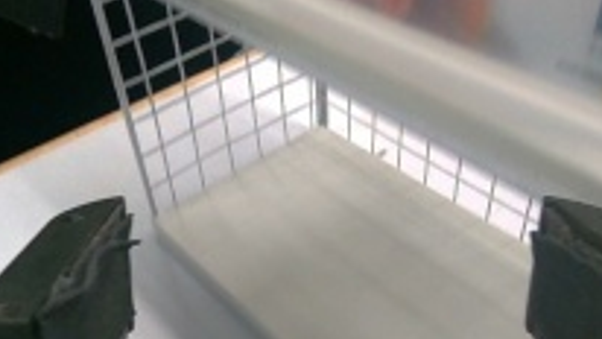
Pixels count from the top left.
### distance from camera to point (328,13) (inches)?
8.4 inches.

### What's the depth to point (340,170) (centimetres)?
44.9 centimetres.

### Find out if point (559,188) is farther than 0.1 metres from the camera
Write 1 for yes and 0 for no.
1

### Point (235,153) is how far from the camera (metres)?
0.484 metres.

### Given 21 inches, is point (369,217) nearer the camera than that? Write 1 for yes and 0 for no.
1

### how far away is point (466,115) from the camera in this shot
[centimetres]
16.8 centimetres.

